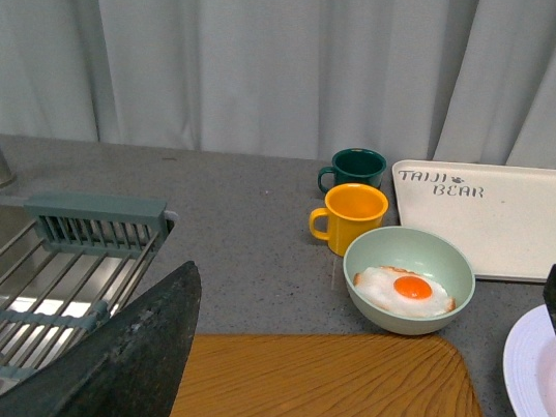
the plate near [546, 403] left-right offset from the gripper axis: 171 millimetres to the right
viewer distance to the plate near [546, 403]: 345 millimetres
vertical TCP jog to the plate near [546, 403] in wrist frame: 252 millimetres down
